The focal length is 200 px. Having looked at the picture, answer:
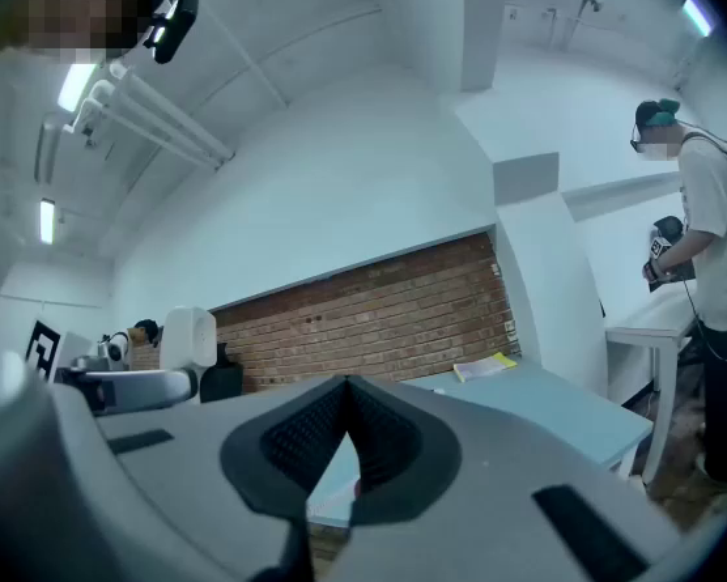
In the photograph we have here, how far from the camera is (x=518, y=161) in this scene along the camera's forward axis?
64.0 cm

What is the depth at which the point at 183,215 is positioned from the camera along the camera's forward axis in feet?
4.938

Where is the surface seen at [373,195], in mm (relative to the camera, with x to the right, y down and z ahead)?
(57, -519, 1008)

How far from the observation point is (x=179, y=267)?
1.420 m

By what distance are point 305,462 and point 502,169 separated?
105.6 centimetres

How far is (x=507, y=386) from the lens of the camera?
610 millimetres

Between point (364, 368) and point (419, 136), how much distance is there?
1389mm

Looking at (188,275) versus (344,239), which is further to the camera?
(188,275)

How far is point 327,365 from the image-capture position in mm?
1126

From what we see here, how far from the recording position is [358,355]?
1088 millimetres

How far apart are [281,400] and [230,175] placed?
1.994 metres

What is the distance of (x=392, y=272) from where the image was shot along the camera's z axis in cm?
108.4

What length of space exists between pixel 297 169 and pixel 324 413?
4.776ft

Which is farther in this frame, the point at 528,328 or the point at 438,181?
the point at 438,181

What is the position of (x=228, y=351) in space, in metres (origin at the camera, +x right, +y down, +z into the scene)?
(-1.057, 0.486, 1.334)

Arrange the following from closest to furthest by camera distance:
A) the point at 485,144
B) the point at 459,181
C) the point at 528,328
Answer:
1. the point at 485,144
2. the point at 528,328
3. the point at 459,181

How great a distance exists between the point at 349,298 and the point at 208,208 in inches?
60.20

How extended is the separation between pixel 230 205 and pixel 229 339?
106.1cm

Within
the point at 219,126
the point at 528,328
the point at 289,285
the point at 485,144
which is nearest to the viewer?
the point at 485,144

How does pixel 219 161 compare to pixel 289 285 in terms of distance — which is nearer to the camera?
pixel 289 285

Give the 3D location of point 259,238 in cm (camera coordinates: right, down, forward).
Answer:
(-68.6, -34.3, 117.9)

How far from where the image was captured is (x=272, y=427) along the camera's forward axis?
0.051 meters

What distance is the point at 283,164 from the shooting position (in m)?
1.201
